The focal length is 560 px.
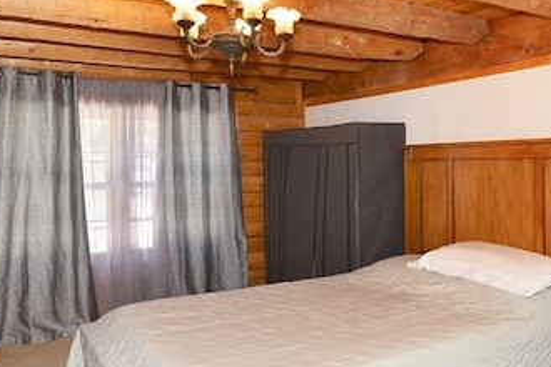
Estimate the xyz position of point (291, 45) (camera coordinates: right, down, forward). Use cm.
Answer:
(12, -91, 371)

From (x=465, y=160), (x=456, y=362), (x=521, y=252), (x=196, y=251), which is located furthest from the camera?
(x=196, y=251)

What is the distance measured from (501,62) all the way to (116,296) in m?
3.57

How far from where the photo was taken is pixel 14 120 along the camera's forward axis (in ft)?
14.9

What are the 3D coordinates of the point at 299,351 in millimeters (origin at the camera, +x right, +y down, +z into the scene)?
(106, 694, 2296)

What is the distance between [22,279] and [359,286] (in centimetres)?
271

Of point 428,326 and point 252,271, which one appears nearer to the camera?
point 428,326

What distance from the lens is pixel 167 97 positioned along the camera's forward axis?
197 inches

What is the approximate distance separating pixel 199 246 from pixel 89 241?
2.96 ft

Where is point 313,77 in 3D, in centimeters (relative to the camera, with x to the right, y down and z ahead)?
(37, -99, 524)

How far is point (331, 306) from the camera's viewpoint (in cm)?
297

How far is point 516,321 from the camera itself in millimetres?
2521

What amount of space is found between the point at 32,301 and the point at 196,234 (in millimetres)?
1352

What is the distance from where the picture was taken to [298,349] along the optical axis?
2.32 m

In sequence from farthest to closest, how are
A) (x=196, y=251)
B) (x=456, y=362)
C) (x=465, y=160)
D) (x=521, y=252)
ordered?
(x=196, y=251), (x=465, y=160), (x=521, y=252), (x=456, y=362)

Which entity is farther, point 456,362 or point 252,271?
point 252,271

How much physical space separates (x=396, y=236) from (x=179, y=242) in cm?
194

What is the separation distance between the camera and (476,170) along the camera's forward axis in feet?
11.8

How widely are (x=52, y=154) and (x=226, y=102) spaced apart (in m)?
1.50

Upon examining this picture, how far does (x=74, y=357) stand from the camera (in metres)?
3.17

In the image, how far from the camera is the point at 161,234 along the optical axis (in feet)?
16.4

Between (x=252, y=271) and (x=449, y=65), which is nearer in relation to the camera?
(x=449, y=65)

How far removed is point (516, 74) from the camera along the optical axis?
11.1 ft
